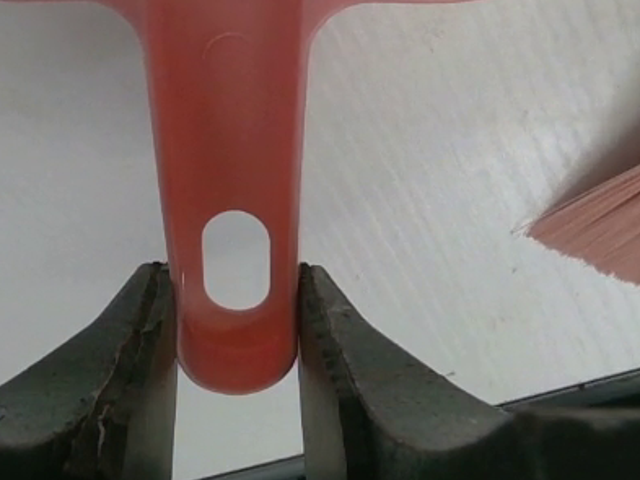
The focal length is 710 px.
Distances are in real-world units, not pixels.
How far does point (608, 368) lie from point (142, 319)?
195 mm

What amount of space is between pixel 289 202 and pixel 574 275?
0.13 metres

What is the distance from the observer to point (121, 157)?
0.619 feet

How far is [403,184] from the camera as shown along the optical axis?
0.648 ft

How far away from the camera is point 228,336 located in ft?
0.44

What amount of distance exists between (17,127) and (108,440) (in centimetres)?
13.8

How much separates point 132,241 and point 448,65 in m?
0.10

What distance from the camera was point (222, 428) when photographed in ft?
0.91

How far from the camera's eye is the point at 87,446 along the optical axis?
0.195ft

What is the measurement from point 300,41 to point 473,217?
4.28 inches

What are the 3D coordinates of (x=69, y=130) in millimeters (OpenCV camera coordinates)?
(-67, -29, 182)

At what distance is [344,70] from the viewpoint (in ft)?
0.57

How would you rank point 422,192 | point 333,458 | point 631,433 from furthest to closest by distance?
point 422,192 > point 333,458 > point 631,433

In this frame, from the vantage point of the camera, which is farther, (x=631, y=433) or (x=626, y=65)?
(x=626, y=65)

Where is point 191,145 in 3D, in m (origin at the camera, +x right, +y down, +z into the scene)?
(-0.022, -0.016, 0.115)

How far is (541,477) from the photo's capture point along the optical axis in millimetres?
35

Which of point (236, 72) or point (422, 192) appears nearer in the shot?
point (236, 72)

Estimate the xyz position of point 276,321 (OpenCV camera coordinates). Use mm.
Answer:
(-9, 15, 134)

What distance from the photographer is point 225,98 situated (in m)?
0.11

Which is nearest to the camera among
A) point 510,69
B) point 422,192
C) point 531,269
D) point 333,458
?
point 333,458

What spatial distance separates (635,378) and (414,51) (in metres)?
0.16

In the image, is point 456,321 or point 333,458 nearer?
point 333,458

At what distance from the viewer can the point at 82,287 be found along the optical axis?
22.2 cm
